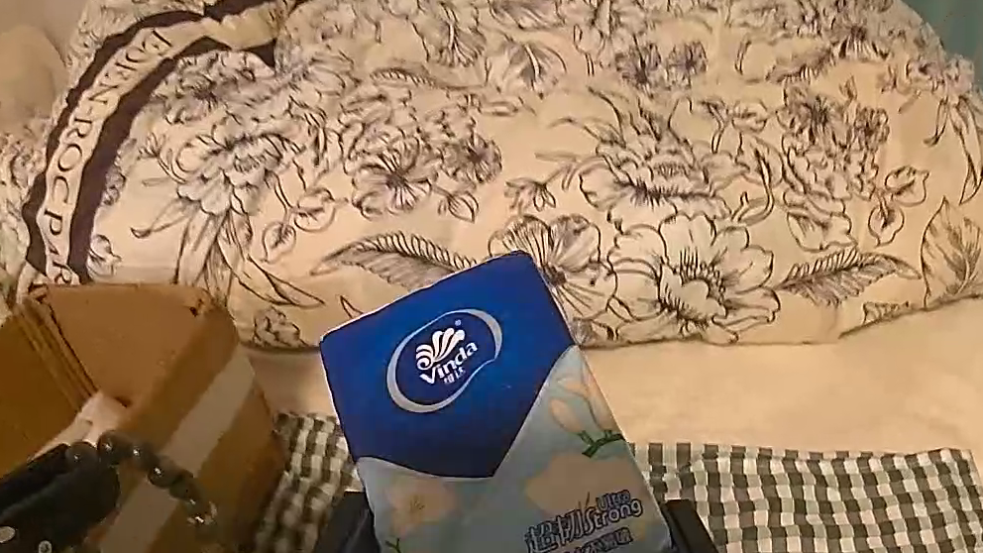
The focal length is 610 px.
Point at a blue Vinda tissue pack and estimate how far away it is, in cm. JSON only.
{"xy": [504, 483], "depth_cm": 10.9}
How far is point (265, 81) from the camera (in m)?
0.536
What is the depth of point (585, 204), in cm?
45.8
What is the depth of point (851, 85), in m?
0.467
